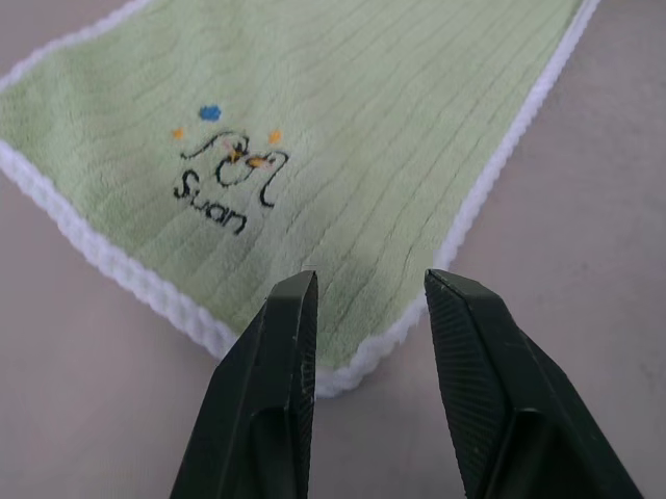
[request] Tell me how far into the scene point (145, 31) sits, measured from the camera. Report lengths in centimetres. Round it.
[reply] approx. 22 cm
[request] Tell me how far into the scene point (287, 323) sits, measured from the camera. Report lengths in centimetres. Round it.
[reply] approx. 7 cm
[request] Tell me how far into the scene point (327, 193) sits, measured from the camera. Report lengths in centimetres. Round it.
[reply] approx. 18 cm
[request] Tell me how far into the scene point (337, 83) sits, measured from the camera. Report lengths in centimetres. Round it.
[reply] approx. 22 cm
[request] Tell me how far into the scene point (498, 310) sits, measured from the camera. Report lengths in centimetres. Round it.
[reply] approx. 8 cm
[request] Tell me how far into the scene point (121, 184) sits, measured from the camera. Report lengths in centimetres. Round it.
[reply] approx. 17 cm
